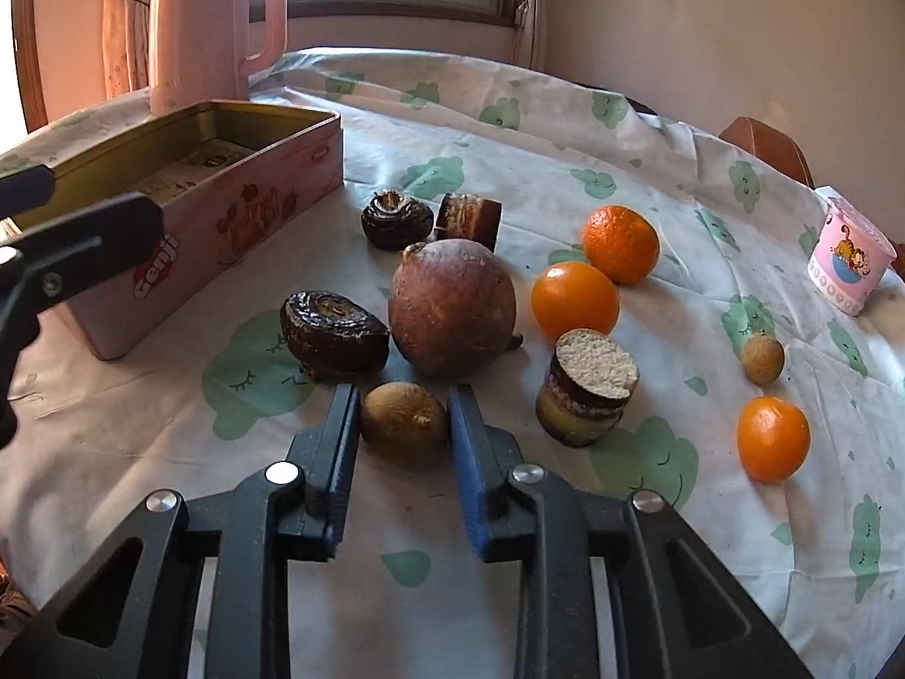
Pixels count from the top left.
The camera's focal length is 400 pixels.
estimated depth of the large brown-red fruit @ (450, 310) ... 12.1 centimeters.
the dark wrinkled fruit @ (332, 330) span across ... 3.7 centimeters.
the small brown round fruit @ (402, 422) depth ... 10.7 centimeters.
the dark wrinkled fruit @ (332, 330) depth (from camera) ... 13.1 centimeters.
